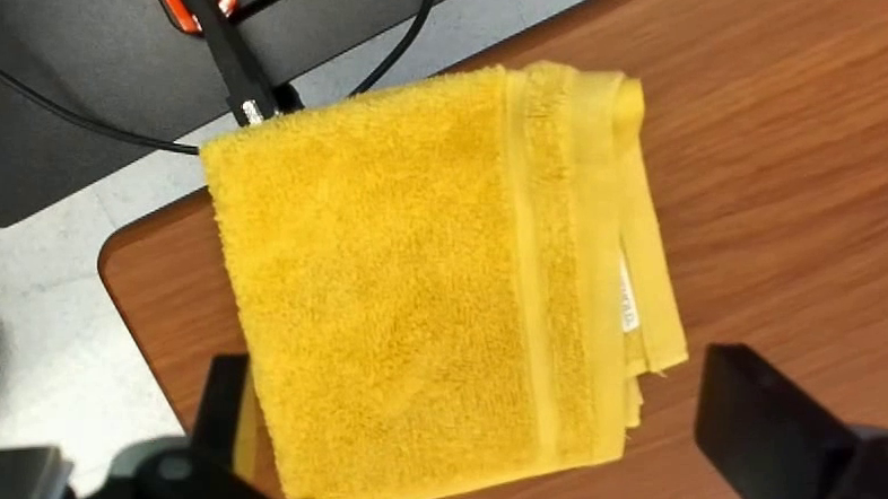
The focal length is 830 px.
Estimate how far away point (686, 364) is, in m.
0.367
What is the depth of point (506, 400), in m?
0.340
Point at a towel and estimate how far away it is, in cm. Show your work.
Position in the image: (405, 297)
Edges: (242, 330), (662, 240)
Span in the image = sqrt((662 - 242)^2 + (330 - 240)^2) = 430 px
Real span: about 17.2 cm
Depth = focal length * real span / span in the image = 830 * 17.2 / 430 = 33.2 cm
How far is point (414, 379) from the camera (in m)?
0.341
